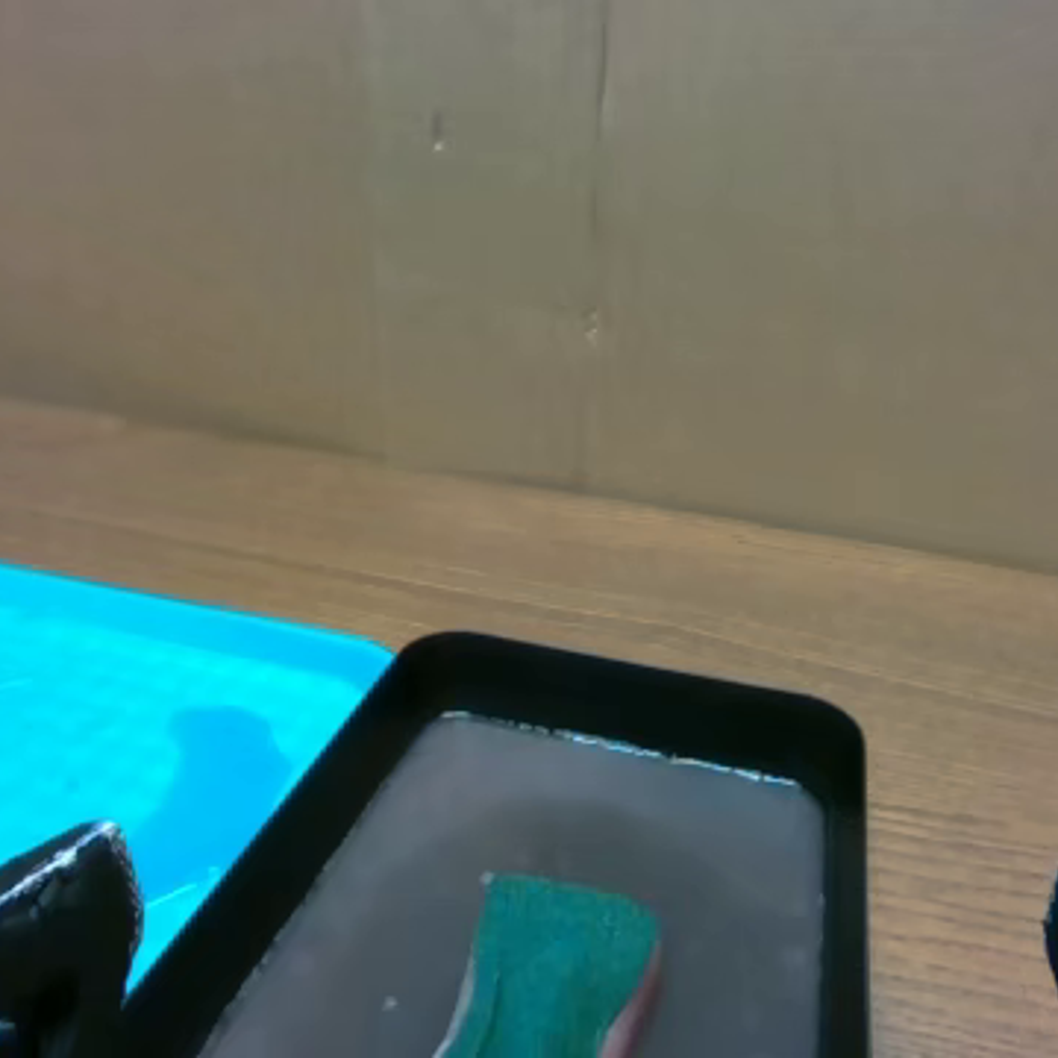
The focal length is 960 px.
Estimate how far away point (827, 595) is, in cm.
54.7
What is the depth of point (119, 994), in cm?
9.3
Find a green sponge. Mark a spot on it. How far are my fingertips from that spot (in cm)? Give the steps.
Where the fingertips would meet: pixel (586, 875), depth ≈ 9.5 cm
Green sponge: pixel (568, 941), depth ≈ 30.1 cm
Forward = object depth - fingertip depth = 30.1 - 9.5 = 20.6 cm
Right of the fingertips ≈ -0.6 cm
Down from the fingertips ≈ 9.7 cm
Straight-line distance = √(forward² + right² + down²) = √(20.6² + (-0.6)² + 9.7²) = 22.8 cm
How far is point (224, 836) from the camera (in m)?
0.34
